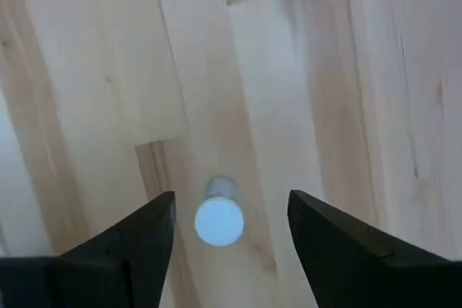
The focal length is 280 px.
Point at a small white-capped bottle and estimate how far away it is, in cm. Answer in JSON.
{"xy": [220, 222], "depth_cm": 15.1}
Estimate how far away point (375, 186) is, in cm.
20.1
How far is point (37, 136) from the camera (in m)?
0.213
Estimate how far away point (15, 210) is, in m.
0.226
